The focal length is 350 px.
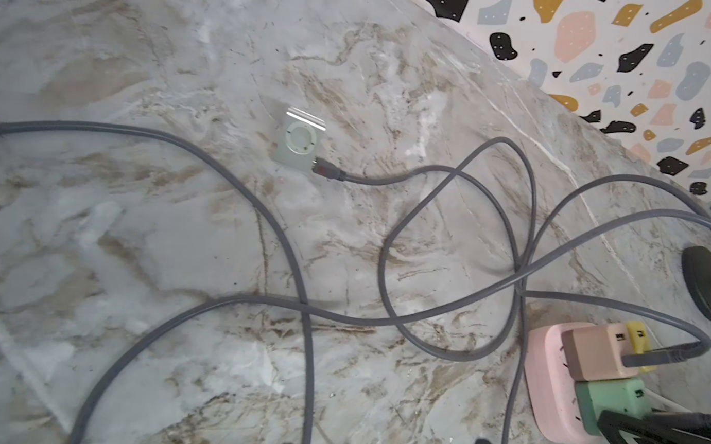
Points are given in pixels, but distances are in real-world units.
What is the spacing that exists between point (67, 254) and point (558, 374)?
0.359 metres

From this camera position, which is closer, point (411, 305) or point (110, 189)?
point (110, 189)

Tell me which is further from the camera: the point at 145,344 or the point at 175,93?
the point at 175,93

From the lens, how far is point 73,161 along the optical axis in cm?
22.6

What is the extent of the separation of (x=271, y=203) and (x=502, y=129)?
11.91 inches

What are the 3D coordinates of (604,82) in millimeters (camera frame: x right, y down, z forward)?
(367, -189, 506)

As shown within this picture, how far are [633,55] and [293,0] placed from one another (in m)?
0.448

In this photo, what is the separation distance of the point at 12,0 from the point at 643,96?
693 millimetres

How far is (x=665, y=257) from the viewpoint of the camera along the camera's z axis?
482mm

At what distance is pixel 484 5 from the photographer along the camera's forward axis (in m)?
0.464

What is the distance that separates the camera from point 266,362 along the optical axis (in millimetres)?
220

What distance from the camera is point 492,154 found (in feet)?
1.310

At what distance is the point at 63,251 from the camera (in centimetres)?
20.5

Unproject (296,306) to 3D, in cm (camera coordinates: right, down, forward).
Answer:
(-4.0, 5.6, 23.9)

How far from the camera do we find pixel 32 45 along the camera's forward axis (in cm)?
24.5

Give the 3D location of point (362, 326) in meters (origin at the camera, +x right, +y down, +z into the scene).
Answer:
(0.006, 0.075, 0.254)

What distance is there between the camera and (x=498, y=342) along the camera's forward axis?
0.296 metres

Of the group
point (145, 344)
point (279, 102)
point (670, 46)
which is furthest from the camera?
point (670, 46)

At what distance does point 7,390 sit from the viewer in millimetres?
173

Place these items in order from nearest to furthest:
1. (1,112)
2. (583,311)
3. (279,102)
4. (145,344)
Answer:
(145,344)
(1,112)
(279,102)
(583,311)

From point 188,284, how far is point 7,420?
9.6cm

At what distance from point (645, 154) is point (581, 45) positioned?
0.255 meters

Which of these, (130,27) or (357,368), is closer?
(357,368)
